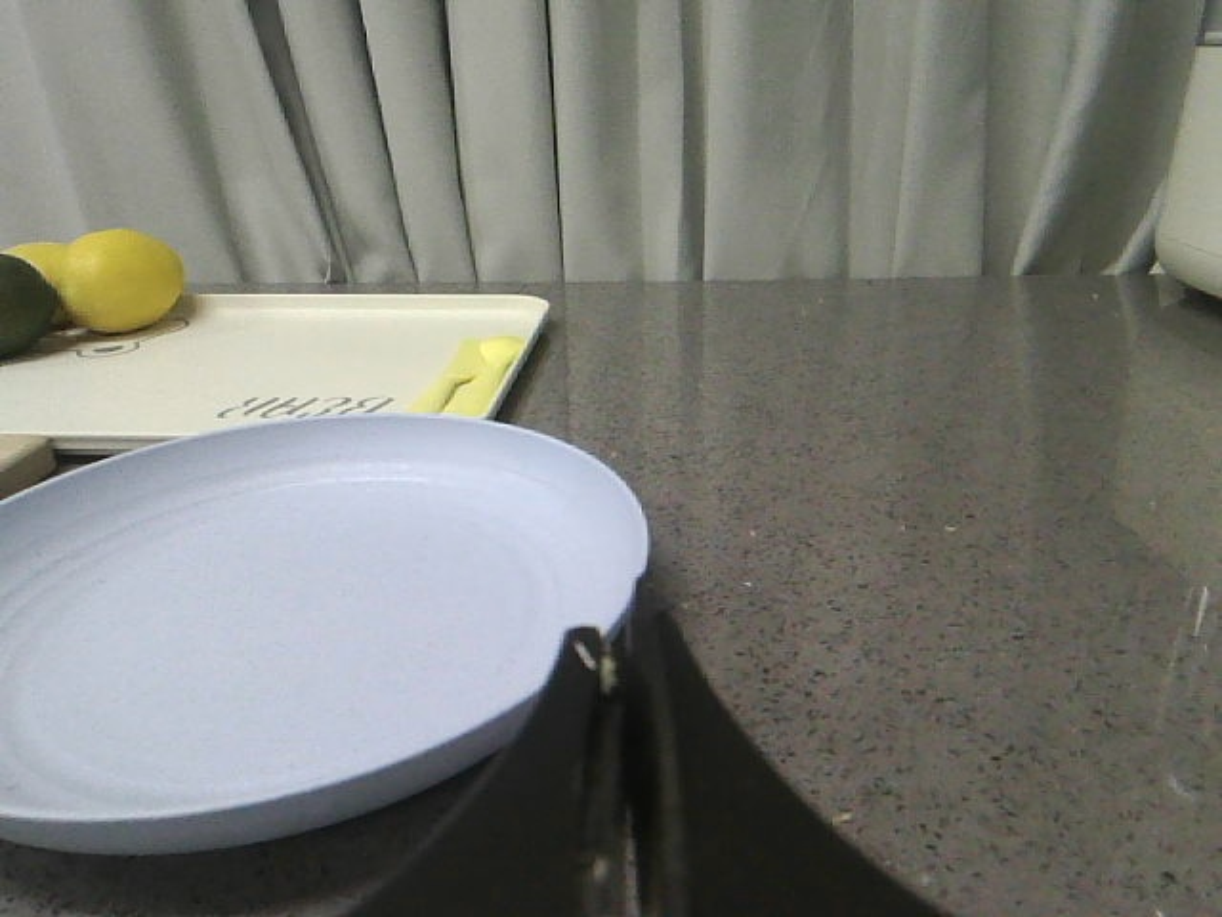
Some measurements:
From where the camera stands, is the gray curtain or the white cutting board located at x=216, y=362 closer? the white cutting board
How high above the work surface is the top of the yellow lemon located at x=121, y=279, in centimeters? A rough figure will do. about 7 centimetres
